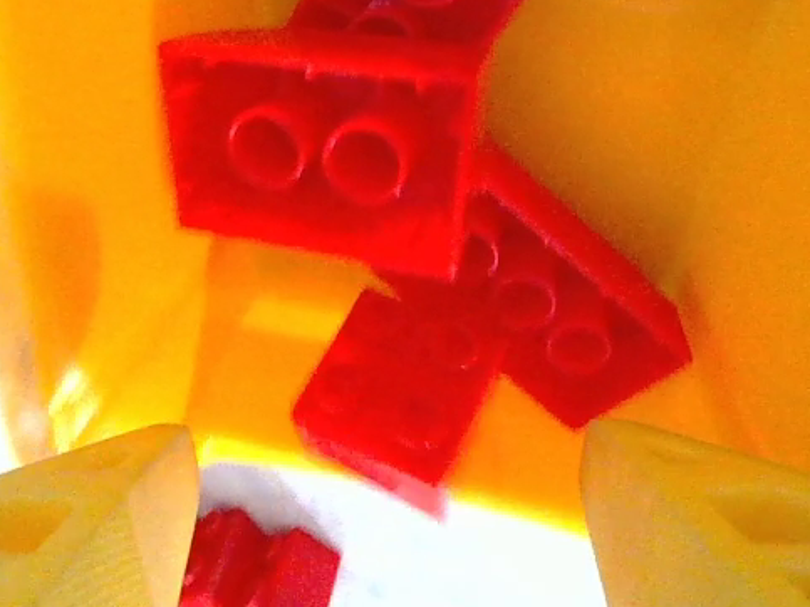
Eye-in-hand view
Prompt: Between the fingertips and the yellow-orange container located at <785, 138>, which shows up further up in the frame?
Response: the yellow-orange container located at <785, 138>

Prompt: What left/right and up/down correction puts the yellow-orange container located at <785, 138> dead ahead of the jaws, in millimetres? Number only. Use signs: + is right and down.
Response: 71, -33

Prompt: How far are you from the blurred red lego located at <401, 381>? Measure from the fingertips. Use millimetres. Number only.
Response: 27

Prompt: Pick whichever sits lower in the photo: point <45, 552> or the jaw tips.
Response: point <45, 552>

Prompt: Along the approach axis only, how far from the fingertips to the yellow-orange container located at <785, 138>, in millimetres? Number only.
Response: 42

